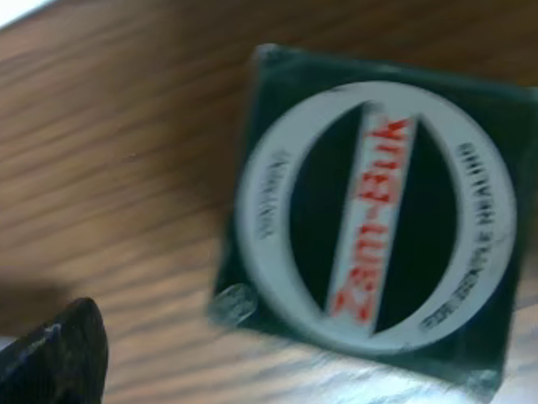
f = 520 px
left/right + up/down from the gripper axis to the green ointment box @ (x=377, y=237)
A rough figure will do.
14 mm right / 10 mm up
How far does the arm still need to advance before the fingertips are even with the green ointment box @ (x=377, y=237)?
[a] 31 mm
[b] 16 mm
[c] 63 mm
[b]
